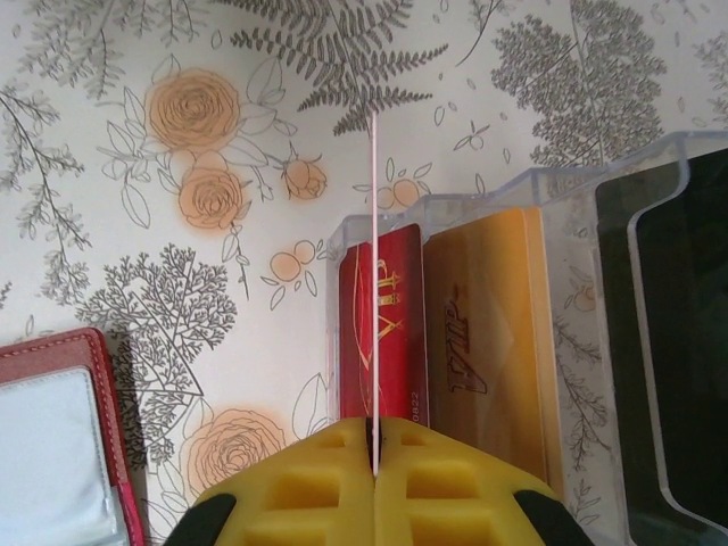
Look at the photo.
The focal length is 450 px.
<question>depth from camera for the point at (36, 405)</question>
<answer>6.1 inches from the camera.</answer>
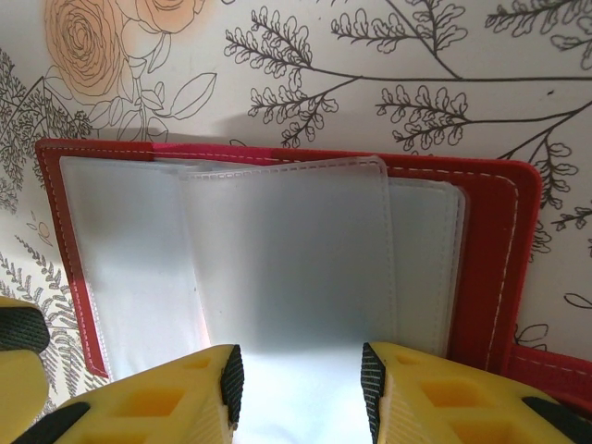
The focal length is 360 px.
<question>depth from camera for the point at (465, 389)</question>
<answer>2.7 inches from the camera.</answer>
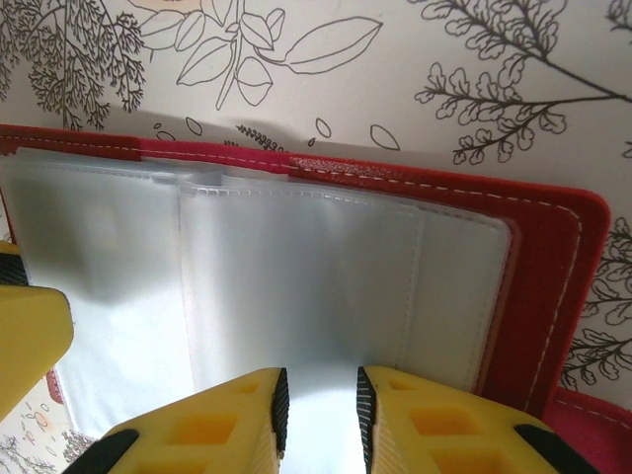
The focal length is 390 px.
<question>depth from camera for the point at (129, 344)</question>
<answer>4.5 inches from the camera.</answer>
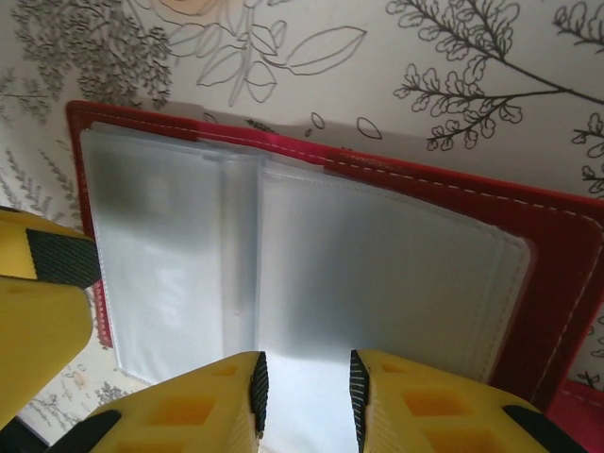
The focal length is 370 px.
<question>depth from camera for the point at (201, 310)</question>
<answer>4.6 inches from the camera.</answer>
